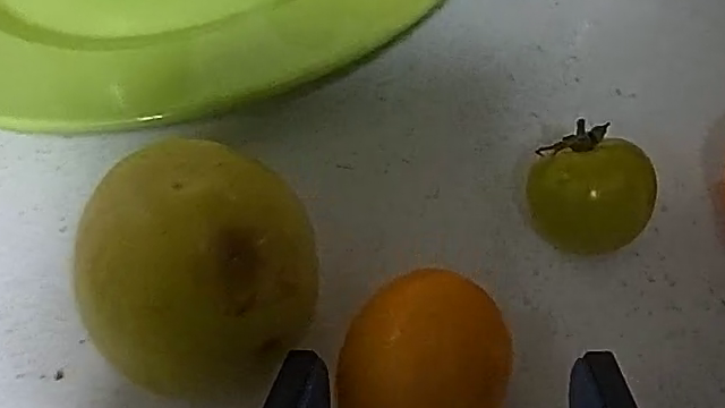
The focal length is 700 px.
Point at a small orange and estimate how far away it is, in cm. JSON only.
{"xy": [421, 366], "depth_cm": 11.7}
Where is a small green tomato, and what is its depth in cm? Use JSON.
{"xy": [589, 196], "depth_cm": 14.7}
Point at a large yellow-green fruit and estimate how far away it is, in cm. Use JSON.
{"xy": [195, 264], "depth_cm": 10.3}
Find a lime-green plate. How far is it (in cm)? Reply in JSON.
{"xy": [59, 81], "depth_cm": 15.5}
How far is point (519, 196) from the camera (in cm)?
17.1
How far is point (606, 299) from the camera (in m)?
0.16
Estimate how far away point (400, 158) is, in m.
0.17
